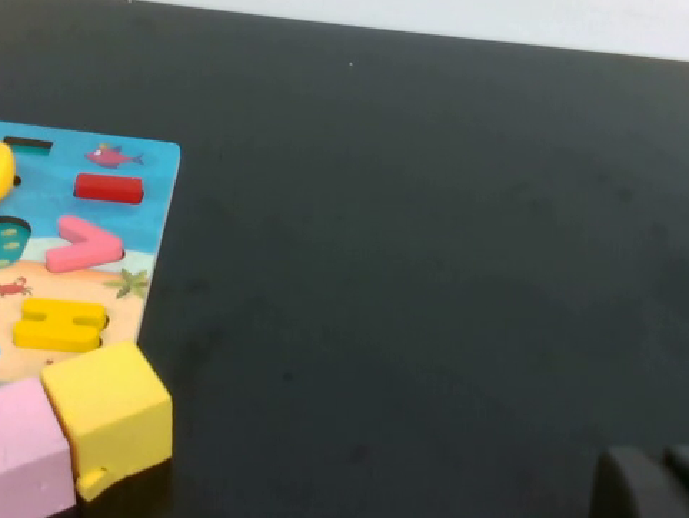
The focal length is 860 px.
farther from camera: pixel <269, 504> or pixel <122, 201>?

pixel <122, 201>

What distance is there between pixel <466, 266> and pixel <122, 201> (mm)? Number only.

167

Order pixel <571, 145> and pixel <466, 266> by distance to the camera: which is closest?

pixel <466, 266>

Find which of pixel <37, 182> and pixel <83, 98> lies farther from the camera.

pixel <83, 98>

